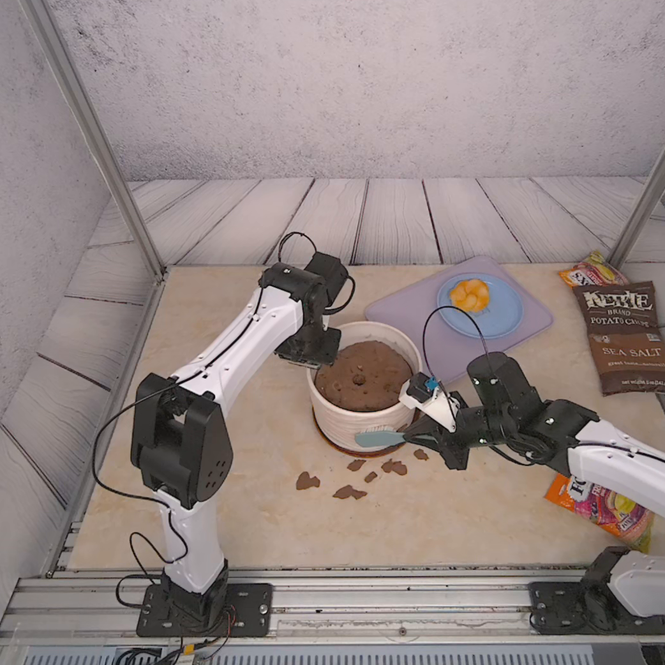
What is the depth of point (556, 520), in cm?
83.9
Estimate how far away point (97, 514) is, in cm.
84.9
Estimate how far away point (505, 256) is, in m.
1.260
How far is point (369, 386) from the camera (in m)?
0.882
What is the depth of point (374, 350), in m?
0.928
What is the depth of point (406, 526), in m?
0.832
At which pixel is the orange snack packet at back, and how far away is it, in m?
(593, 270), 1.180 m
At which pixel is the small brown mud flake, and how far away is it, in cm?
(346, 491), 87.0 cm
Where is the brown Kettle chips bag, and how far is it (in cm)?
(620, 319), 107.3 cm
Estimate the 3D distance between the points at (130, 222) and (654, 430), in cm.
120.9
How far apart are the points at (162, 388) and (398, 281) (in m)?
0.797
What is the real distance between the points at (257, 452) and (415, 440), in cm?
33.2
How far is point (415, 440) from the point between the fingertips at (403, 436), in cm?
2.2
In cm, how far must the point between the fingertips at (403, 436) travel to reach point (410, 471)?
16.1
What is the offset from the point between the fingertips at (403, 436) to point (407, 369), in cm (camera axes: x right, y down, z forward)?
2.0, -8.7, 13.8
